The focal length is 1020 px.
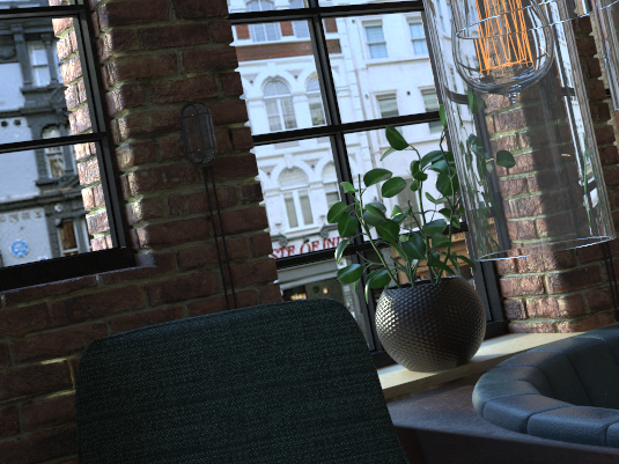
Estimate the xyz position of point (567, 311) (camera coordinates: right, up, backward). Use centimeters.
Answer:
(70, -22, -296)

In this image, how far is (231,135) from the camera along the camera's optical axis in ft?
7.94

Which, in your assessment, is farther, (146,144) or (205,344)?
(146,144)

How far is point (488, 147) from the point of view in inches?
23.0

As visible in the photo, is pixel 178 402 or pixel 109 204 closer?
pixel 178 402

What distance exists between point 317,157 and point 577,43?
0.84 m

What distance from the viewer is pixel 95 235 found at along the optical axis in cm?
236

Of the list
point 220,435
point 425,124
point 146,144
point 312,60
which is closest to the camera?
point 220,435

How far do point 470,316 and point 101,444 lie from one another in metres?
1.06

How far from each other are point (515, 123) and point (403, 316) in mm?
2107

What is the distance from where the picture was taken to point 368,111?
301cm

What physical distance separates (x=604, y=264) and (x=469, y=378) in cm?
62

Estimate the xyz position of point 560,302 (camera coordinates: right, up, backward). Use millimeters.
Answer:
(689, -193, -2974)

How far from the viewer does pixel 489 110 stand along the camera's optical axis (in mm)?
582

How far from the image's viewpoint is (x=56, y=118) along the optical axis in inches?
91.7

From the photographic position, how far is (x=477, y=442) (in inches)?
80.8

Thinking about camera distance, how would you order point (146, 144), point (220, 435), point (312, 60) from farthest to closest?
point (312, 60), point (146, 144), point (220, 435)

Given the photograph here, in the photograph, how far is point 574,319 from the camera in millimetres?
2970

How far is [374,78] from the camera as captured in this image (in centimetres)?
303

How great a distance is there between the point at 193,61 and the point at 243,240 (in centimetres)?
44

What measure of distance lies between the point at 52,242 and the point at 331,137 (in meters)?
0.95

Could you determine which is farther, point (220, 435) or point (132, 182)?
point (132, 182)

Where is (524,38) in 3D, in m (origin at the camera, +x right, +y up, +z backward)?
(0.12, 0.11, -0.58)
